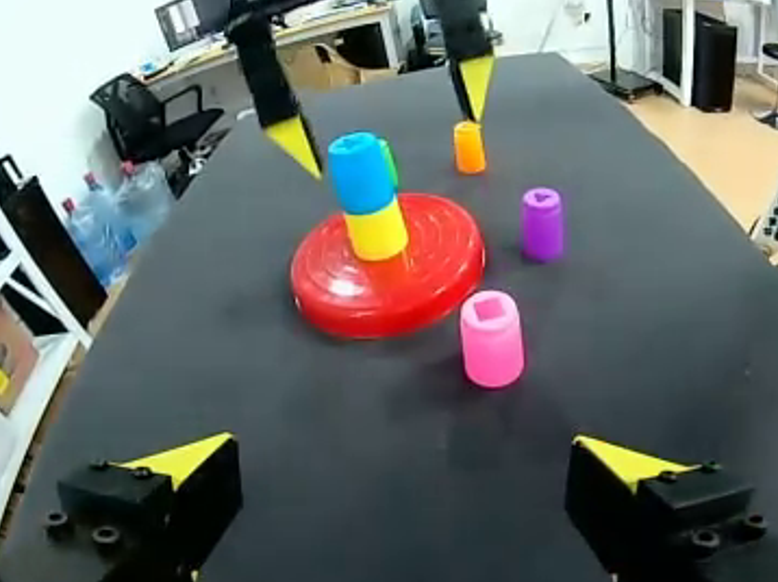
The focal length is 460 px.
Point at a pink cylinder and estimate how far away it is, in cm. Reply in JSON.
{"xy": [494, 348], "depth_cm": 27.2}
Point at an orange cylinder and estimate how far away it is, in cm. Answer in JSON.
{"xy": [470, 153], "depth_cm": 49.8}
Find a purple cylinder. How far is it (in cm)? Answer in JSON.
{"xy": [542, 207], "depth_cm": 34.8}
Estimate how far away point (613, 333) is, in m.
0.301
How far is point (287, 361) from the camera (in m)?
0.347
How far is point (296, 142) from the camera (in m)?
0.231
